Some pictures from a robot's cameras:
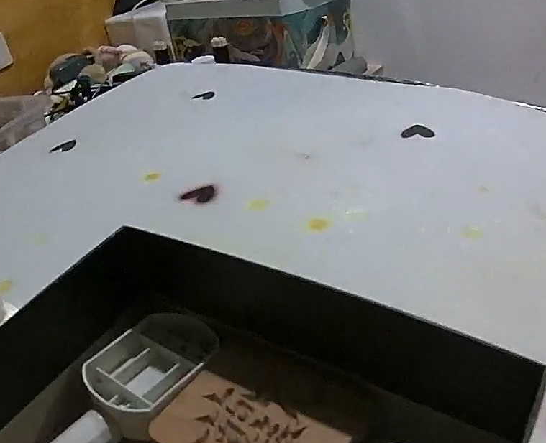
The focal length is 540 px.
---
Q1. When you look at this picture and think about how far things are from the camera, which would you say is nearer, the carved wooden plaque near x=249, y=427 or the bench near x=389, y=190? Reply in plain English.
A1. The nearer one is the carved wooden plaque.

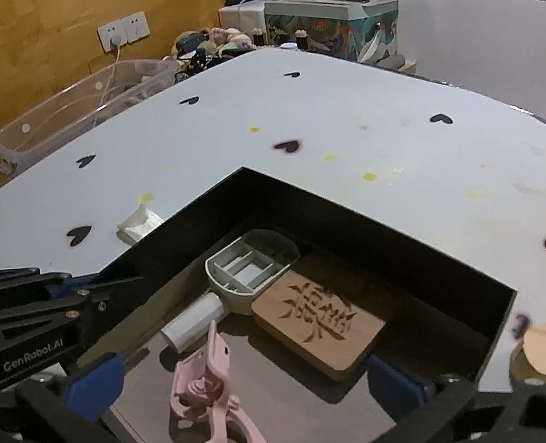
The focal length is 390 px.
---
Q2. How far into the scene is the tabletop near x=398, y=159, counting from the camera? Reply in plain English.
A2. Estimated at 38.3 centimetres.

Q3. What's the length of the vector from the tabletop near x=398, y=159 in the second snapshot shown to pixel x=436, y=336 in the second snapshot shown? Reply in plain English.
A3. I get 21.2 centimetres.

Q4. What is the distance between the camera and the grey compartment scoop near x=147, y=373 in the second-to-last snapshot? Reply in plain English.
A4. Close to 23.1 centimetres.

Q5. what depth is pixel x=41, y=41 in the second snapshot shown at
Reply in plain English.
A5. About 87.5 centimetres from the camera.

